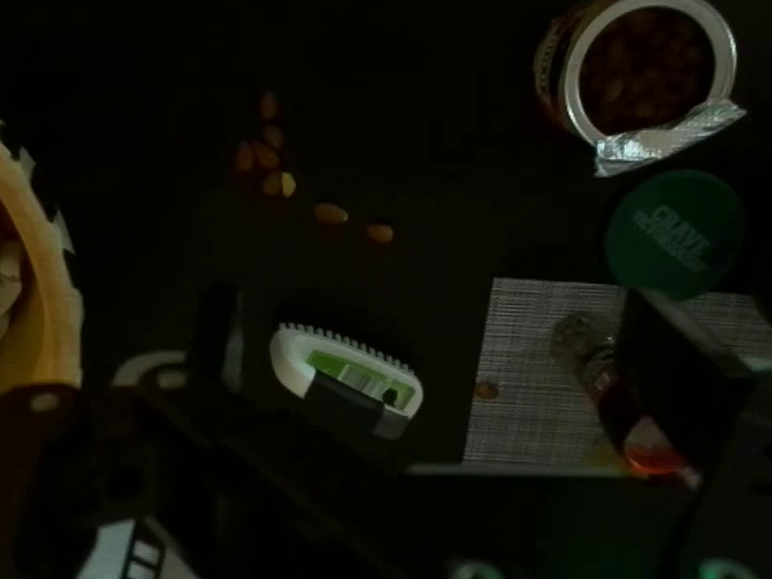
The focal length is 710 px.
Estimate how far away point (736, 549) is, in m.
0.07
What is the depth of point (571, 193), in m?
0.44
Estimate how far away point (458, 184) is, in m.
0.44
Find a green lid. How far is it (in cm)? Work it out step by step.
Position in the image: (675, 234)
Edges: (610, 215), (740, 249)
Size in the image = sqrt((740 - 610)^2 + (249 - 215)^2) = 134 px
Actual size: about 8.5 cm
Distance from the camera = focal length * actual size / size in the image = 710 * 8.5 / 134 = 45.0 cm
